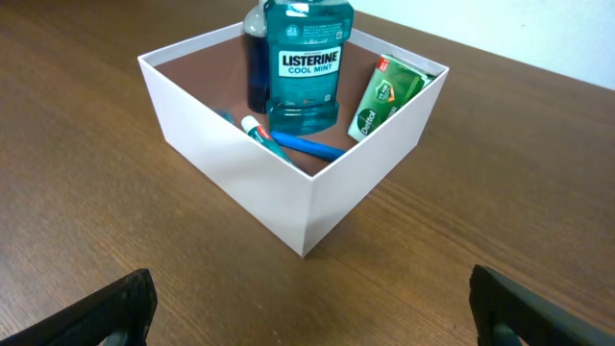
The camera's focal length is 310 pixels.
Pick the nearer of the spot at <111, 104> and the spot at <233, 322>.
spot at <233, 322>
